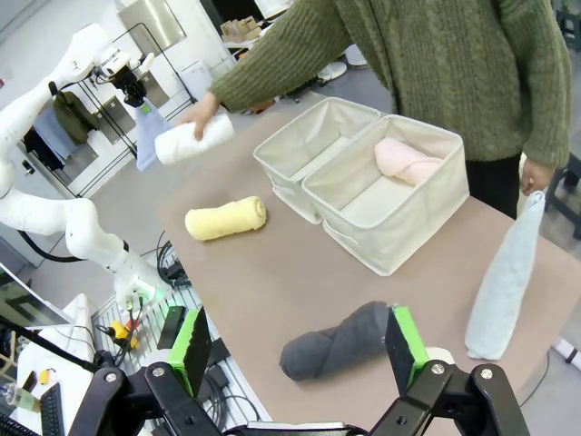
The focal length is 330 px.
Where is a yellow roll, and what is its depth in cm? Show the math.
Position in the image: (242, 215)
Opposite edges: (223, 205), (229, 234)
Span in the image = √((229 - 223)² + (234 - 205)²) = 30 px
Actual span ≈ 7.5 cm
Depth = focal length · actual span / span in the image = 330 · 7.5 / 30 = 82.5 cm
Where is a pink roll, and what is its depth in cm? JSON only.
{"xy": [400, 161], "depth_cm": 68.4}
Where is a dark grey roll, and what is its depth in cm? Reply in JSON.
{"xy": [321, 353], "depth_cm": 49.0}
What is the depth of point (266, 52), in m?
0.677
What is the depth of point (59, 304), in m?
2.710
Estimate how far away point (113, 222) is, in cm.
319.2
